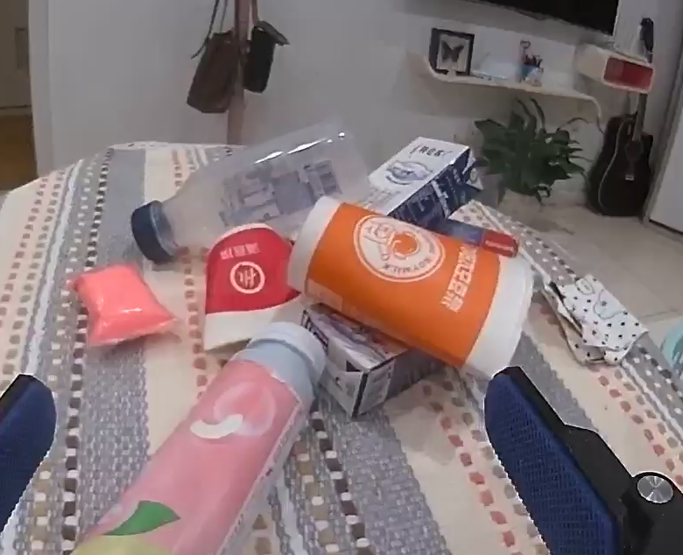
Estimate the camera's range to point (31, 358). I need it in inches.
10.3 in, roughly.
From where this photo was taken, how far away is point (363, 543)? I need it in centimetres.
The camera is 21.5 cm from point (363, 543).
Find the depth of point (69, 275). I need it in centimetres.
Depth: 32.8 cm.
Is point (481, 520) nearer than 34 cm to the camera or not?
yes
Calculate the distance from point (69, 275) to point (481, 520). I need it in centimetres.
Close to 29.0 cm.
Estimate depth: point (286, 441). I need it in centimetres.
About 21.8 cm.
